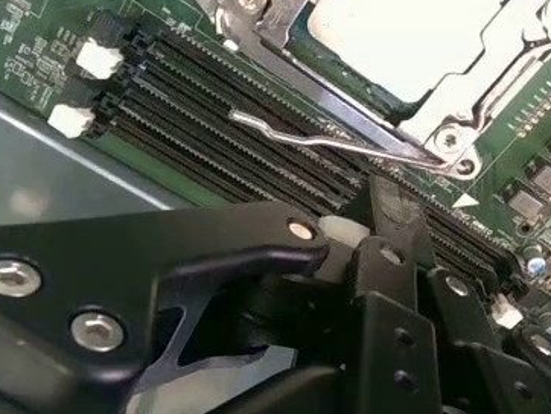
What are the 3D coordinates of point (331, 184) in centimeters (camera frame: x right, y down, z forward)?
(1.8, -0.7, 19.6)

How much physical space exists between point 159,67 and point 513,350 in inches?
4.95

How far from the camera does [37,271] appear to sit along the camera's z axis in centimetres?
7.8

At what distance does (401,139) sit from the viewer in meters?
0.18

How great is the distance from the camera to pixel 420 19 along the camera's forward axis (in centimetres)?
16.2

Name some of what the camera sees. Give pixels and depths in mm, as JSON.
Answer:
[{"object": "unlatched lever", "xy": [315, 143], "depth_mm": 189}]

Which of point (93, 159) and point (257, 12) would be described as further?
point (93, 159)

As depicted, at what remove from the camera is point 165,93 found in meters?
0.19

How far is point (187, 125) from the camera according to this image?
19.1cm

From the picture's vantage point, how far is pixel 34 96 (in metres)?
0.20

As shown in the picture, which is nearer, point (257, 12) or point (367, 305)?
point (367, 305)

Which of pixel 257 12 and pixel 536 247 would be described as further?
pixel 536 247

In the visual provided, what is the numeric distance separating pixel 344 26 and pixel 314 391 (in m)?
0.11

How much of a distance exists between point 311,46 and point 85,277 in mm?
114

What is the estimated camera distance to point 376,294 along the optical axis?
99mm

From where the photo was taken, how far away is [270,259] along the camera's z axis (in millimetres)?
103

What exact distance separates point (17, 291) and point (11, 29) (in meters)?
0.14

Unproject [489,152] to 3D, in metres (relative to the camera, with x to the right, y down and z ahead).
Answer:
(0.068, -0.017, 0.186)
